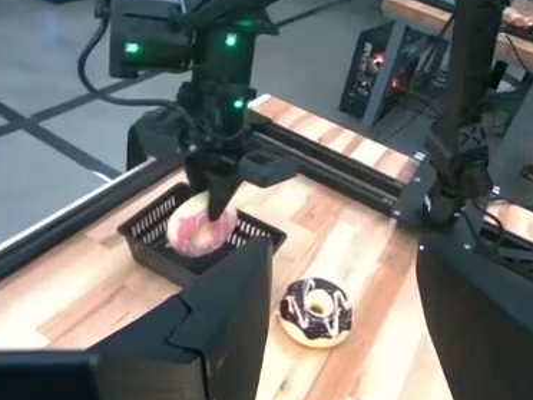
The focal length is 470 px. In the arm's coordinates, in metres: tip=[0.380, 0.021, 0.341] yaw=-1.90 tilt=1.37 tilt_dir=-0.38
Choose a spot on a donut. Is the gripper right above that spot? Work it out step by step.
Donut: at (315, 310)
Where the gripper would land: below the image
Error right in the image ≈ 0.067 m
Error up in the image ≈ 0.264 m
Image right, in the arm's axes = (cos(yaw), sin(yaw)) = (cos(-1.90), sin(-1.90)) = (-0.323, -0.946)
Image up, in the arm's axes = (-sin(yaw), cos(yaw)) = (0.946, -0.323)
Move = error right · image right + error up · image up = 0.067 · (-0.323, -0.946) + 0.264 · (0.946, -0.323) = (0.228, -0.149) m
Goal = tip + move = (0.380, 0.021) + (0.228, -0.149) = (0.608, -0.128) m
Distance to move = √(0.228² + (-0.149)²) = 0.272 m
Lined up (within 0.02 m)? 0.272 ≥ 0.02, so no
